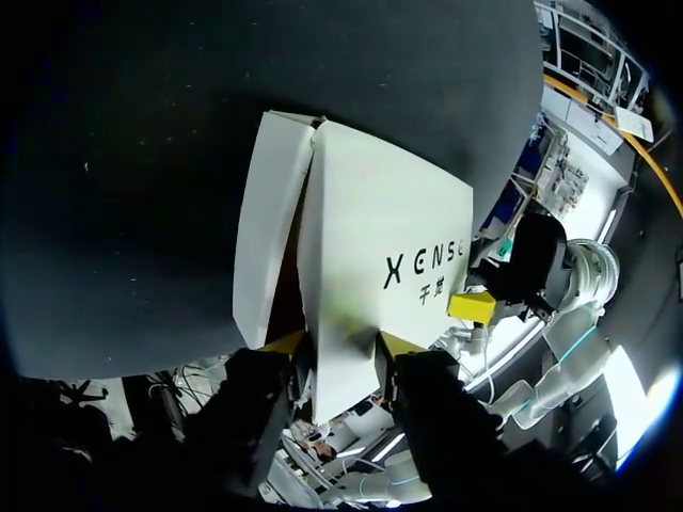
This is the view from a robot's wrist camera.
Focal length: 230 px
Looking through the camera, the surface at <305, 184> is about 8.2 cm away.
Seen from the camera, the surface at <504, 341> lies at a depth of 357.0 cm.
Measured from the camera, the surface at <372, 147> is 9.3 cm away.
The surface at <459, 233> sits 17.6 cm from the camera.
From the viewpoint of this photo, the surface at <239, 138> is 8.3 cm away.
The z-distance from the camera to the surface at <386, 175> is 10.1 cm.
